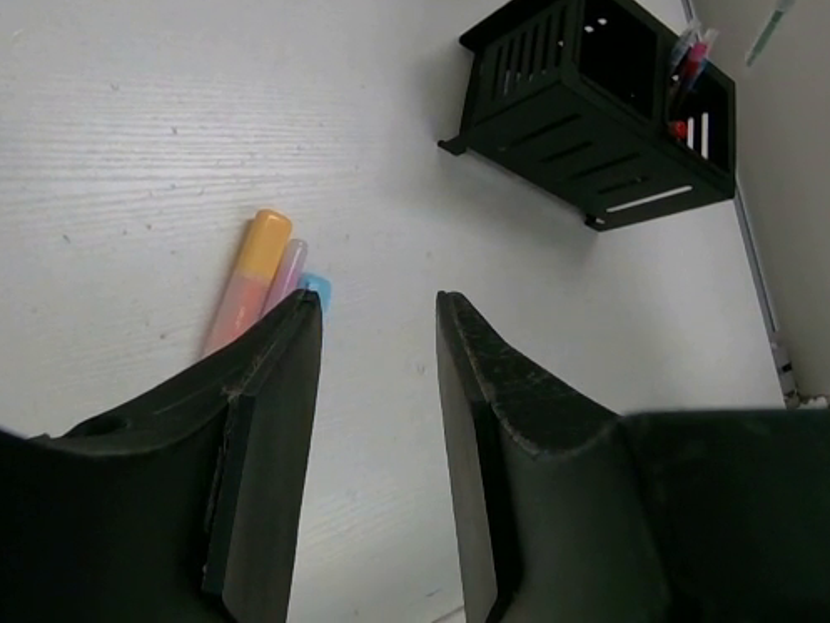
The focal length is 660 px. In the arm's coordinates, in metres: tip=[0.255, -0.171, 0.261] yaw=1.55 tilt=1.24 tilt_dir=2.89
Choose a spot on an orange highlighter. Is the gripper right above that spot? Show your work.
Orange highlighter: pixel (251, 276)
Where the gripper would land: (136, 372)
Offset right in the picture ≈ 0.057 m
Offset up in the picture ≈ 0.056 m
Picture right, in the arm's axes = (cos(yaw), sin(yaw)) = (cos(1.55), sin(1.55)) = (0.021, 1.000)
Picture up, in the arm's axes = (-sin(yaw), cos(yaw)) = (-1.000, 0.021)
Move = offset right * picture right + offset up * picture up = 0.057 * (0.021, 1.000) + 0.056 * (-1.000, 0.021) = (-0.055, 0.058) m
Target = tip + move = (0.255, -0.171) + (-0.055, 0.058) = (0.200, -0.113) m
Distance to move = sqrt((-0.055)^2 + 0.058^2) = 0.080 m
Lined up (within 0.02 m)? 0.080 >= 0.02, so no
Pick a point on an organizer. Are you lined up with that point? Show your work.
Organizer: pixel (582, 97)
Where the gripper would land: (136, 372)
Offset right in the picture ≈ 0.219 m
Offset up in the picture ≈ 0.165 m
Picture right, in the arm's axes = (cos(yaw), sin(yaw)) = (cos(1.55), sin(1.55)) = (0.021, 1.000)
Picture up, in the arm's axes = (-sin(yaw), cos(yaw)) = (-1.000, 0.021)
Move = offset right * picture right + offset up * picture up = 0.219 * (0.021, 1.000) + 0.165 * (-1.000, 0.021) = (-0.160, 0.222) m
Target = tip + move = (0.255, -0.171) + (-0.160, 0.222) = (0.095, 0.051) m
Distance to move = sqrt((-0.160)^2 + 0.222^2) = 0.274 m
Lined up (within 0.02 m)? 0.274 >= 0.02, so no
